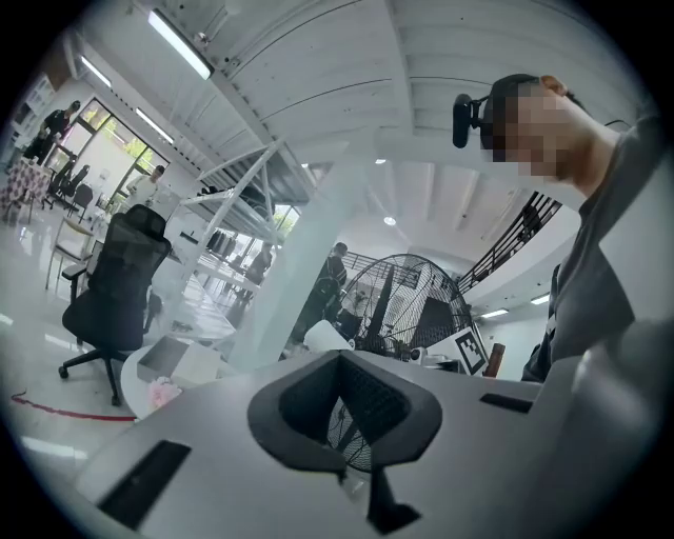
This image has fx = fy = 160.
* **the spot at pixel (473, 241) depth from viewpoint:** 14.6 feet.
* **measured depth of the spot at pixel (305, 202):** 4.6 feet.
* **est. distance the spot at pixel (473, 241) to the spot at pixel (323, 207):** 19.2 feet.
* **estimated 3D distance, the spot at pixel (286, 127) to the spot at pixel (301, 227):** 6.3 feet.
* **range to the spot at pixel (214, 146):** 8.2 feet.
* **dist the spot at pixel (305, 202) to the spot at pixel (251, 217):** 1.8 feet.
